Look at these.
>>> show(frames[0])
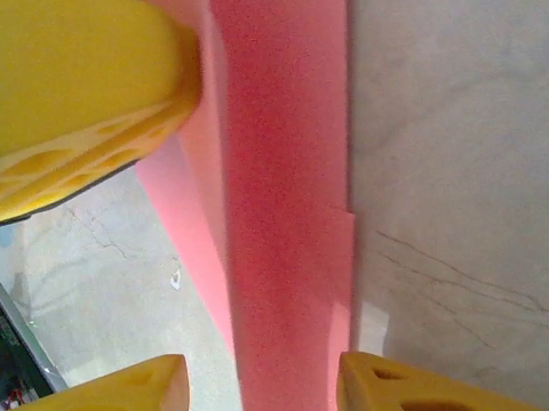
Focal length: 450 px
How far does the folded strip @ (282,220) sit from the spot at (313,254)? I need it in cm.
1.1 cm.
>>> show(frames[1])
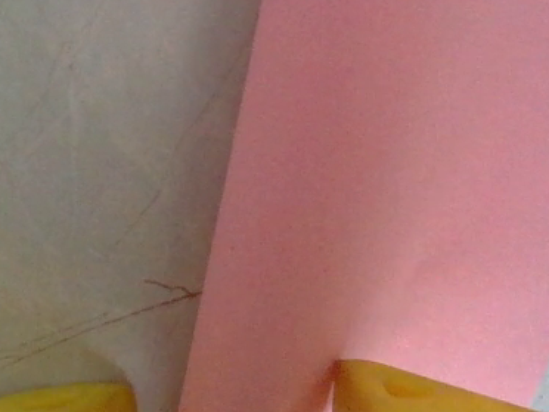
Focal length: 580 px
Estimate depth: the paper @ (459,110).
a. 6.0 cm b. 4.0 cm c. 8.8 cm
c. 8.8 cm
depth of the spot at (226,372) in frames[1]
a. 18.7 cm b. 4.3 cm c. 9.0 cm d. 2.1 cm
c. 9.0 cm
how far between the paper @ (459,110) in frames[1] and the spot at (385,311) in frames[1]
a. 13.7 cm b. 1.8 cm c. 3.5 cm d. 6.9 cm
c. 3.5 cm
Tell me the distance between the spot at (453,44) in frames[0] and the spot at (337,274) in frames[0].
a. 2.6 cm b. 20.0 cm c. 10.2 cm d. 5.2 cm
d. 5.2 cm
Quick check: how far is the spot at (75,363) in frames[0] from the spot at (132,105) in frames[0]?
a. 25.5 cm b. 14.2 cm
a. 25.5 cm
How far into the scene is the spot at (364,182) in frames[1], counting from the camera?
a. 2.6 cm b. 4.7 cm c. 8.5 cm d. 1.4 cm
c. 8.5 cm
